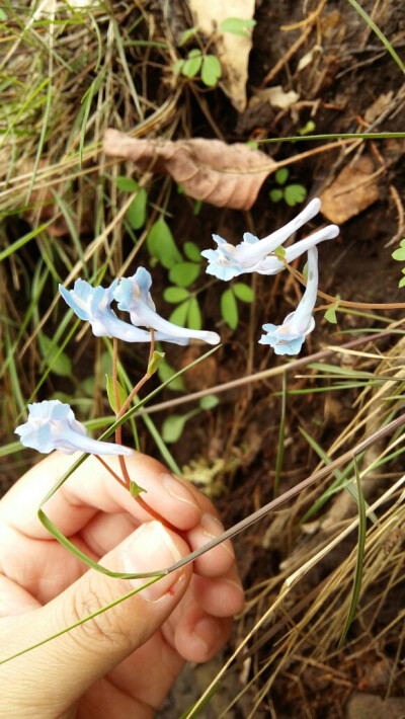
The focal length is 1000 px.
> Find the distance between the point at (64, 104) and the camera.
35.6cm
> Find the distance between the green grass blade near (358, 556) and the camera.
22.9cm
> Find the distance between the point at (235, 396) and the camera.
37.6cm
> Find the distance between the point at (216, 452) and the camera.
38.4cm
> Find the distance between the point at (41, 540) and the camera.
30.2cm
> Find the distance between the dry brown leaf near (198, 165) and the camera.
33.1cm
